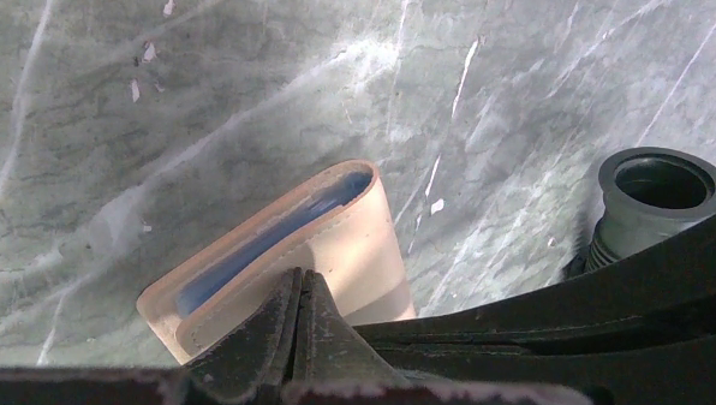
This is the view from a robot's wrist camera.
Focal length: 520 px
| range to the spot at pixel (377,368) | 8 cm |
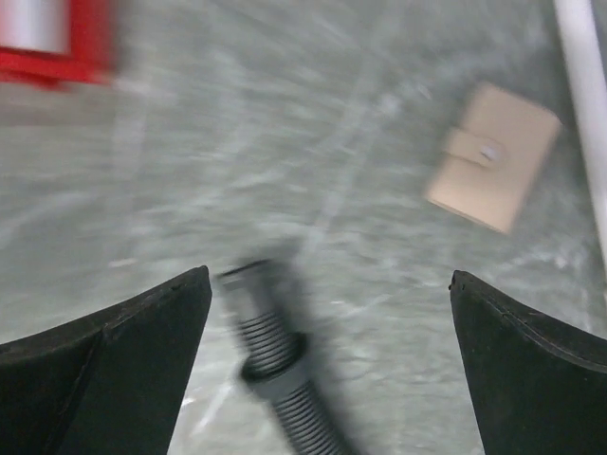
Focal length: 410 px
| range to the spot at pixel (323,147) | 37 cm |
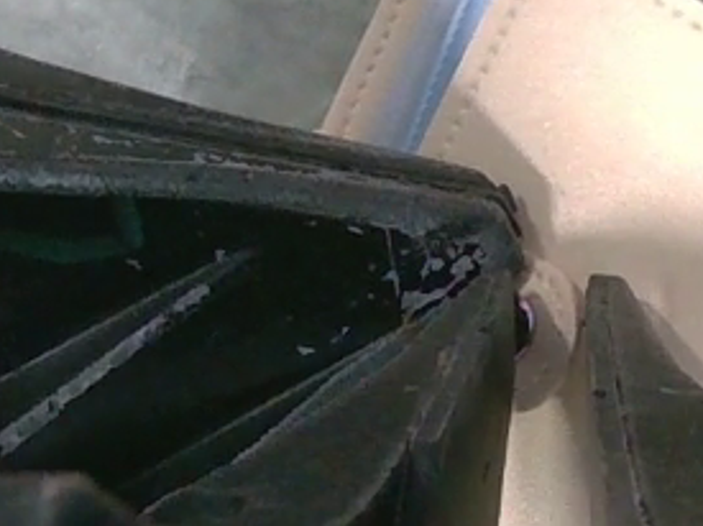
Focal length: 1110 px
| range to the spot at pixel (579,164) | 15 cm |
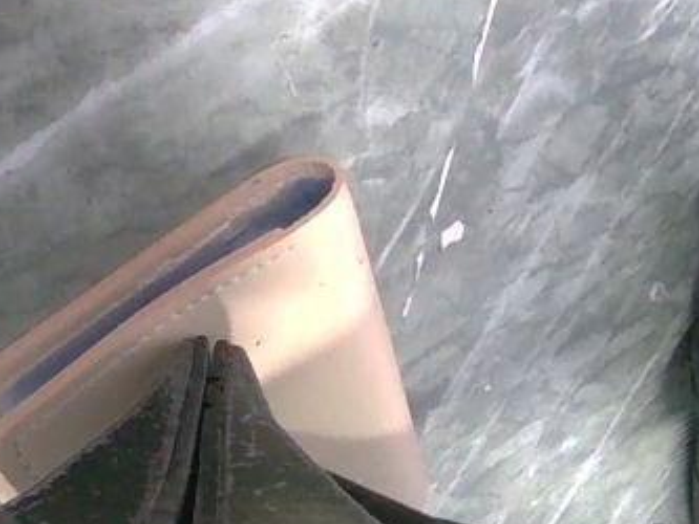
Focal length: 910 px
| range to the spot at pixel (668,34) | 23 cm |
